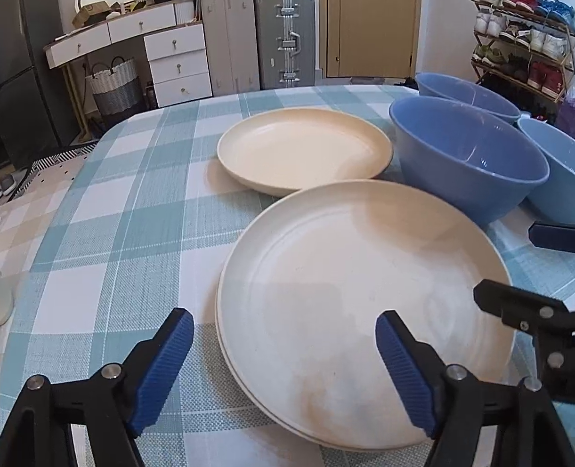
### If I drew a straight line from point 171,213 to point 107,45, how long would it be?
(A) 273cm
(B) 112cm
(C) 428cm
(D) 175cm
D

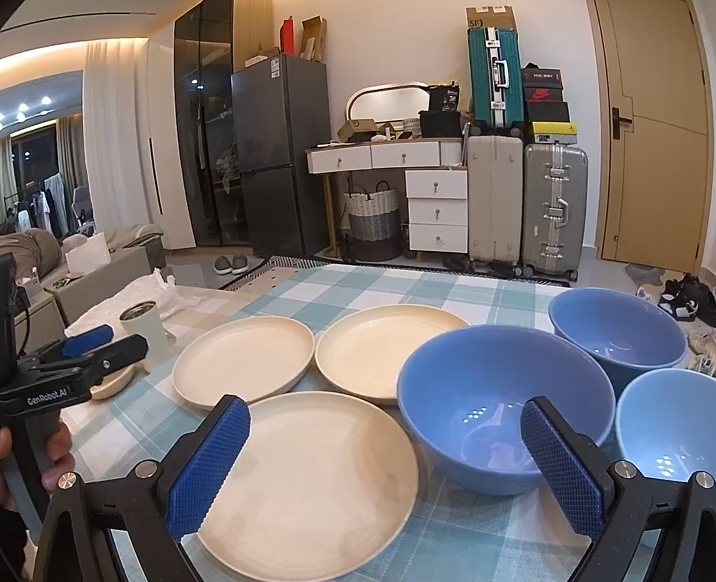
### If I drew a straight line from point 662,295 to point 322,36, how long would it be?
(A) 55cm
(B) 281cm
(C) 163cm
(D) 95cm
B

